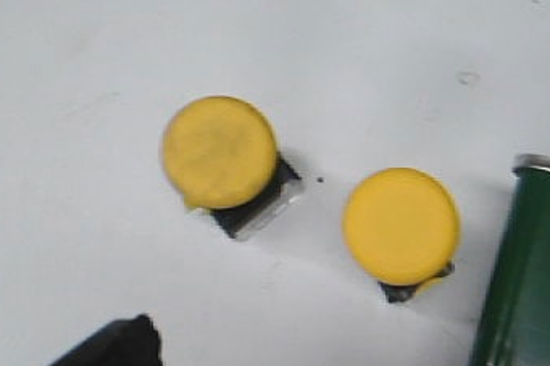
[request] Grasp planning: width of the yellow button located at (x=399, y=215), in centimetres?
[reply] 3.7 centimetres.
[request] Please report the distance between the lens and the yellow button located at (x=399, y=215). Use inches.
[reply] 10.1 inches.
